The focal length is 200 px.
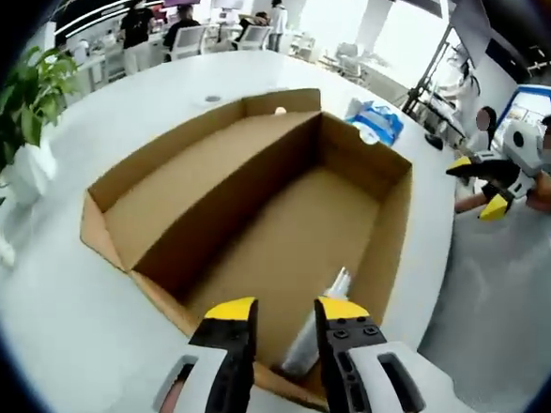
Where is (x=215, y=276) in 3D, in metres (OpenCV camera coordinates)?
(-0.062, 0.070, 0.187)

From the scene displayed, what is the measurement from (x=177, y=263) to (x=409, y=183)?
0.26m

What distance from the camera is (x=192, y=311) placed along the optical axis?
161 mm

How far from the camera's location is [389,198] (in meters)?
0.25

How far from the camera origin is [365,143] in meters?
0.24

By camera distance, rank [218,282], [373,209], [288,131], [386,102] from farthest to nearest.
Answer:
1. [386,102]
2. [373,209]
3. [288,131]
4. [218,282]

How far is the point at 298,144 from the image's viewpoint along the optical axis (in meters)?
0.25

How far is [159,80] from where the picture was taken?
490 millimetres

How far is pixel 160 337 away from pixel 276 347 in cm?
11.7

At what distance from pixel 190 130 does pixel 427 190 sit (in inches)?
18.89

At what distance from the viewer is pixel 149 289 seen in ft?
0.32

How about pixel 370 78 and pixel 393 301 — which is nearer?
pixel 393 301

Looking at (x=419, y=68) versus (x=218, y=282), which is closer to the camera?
(x=218, y=282)

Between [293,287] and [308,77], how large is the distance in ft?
2.40

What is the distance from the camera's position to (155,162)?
0.23 metres

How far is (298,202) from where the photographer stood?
0.26 metres

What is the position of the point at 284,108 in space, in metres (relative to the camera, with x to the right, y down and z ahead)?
(0.013, -0.156, 0.290)

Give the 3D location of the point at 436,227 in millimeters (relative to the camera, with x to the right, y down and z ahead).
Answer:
(306, 38, 285)

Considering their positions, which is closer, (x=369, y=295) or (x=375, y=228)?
(x=369, y=295)

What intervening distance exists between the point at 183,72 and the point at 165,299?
2.425 ft

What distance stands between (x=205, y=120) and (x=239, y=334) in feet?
0.97

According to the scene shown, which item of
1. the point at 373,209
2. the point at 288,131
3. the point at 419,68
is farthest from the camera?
the point at 419,68

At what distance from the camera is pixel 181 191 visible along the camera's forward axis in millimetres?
162
